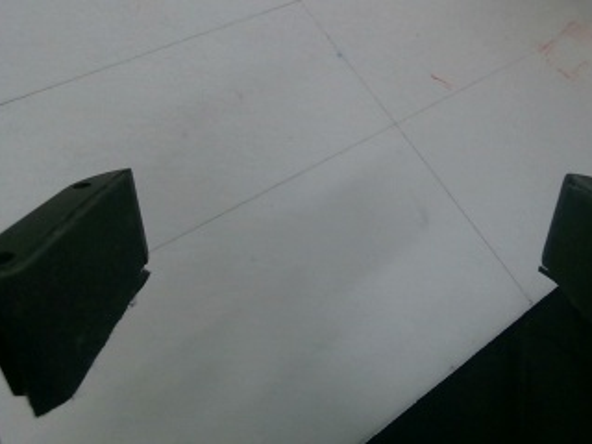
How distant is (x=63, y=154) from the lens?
179 mm

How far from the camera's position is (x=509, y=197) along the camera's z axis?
19.5 cm

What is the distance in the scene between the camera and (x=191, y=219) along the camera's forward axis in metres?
0.174

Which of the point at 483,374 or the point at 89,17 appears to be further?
the point at 89,17

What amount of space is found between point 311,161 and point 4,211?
12.9 cm

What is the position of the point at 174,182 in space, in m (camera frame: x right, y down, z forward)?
(-0.053, -0.017, 0.180)

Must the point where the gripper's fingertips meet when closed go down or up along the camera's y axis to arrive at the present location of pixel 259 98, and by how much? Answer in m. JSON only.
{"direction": "up", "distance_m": 0.056}

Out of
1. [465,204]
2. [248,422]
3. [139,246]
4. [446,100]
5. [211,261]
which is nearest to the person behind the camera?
[139,246]

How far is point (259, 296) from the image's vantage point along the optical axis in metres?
0.166

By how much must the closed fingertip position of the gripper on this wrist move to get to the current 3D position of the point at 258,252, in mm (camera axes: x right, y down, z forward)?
(-27, 18, 65)

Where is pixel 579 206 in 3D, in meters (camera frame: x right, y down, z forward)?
(0.055, -0.003, 0.074)

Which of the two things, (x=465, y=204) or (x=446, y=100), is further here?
(x=446, y=100)

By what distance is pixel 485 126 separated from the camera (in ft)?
0.684

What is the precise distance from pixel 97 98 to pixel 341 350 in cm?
15.7

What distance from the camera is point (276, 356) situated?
0.158 metres

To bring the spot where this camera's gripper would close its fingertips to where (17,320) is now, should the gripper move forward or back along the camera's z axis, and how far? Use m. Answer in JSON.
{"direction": "back", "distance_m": 0.049}

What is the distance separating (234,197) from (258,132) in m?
0.035

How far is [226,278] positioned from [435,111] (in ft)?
0.450

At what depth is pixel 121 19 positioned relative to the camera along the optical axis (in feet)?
0.682

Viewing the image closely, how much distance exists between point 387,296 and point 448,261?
3.4cm

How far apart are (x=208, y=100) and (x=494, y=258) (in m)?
0.156

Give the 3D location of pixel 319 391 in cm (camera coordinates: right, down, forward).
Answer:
(0.9, 6.6, 15.5)

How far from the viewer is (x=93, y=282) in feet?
0.240

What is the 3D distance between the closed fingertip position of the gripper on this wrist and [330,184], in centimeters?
8.1

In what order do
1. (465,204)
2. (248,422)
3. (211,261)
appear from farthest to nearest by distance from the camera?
(465,204), (211,261), (248,422)

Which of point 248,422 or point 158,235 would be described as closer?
point 248,422

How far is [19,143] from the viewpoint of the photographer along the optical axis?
17.9 cm
